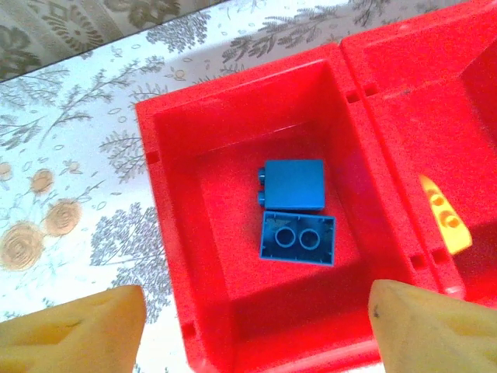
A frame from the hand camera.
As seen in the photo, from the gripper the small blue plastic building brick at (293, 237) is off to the right.
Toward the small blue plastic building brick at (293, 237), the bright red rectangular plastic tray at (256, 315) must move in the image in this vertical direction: up.
